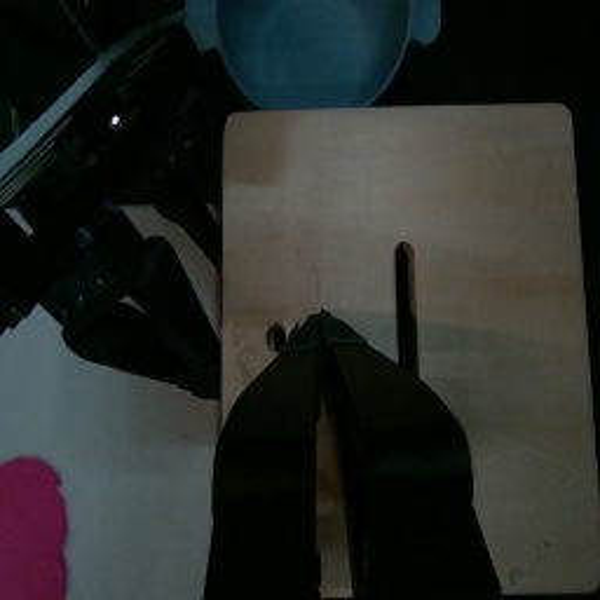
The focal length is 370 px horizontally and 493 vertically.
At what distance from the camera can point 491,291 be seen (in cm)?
13.4

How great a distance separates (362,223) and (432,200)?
0.027 m

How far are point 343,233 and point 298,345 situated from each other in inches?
1.56

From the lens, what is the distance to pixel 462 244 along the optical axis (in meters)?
0.135

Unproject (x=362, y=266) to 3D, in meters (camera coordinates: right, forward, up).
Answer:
(0.023, 0.135, 0.009)

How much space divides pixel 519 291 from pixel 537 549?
6.9cm

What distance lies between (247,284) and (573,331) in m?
0.120

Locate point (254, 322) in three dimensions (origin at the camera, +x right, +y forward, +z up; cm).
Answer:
(-1.7, 13.5, -0.6)

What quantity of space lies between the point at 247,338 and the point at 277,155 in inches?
2.06

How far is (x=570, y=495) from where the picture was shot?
13.0 centimetres

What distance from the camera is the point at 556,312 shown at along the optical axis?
13.3 cm

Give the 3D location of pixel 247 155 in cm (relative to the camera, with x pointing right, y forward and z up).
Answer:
(-2.0, 13.8, 4.1)

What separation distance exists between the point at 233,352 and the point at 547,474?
0.118 metres

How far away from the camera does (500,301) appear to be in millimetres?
134

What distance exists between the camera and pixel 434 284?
0.135 metres

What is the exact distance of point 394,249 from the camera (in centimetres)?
13.6

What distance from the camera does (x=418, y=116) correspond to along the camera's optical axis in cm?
13.7

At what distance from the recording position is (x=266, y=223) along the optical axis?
0.448 feet
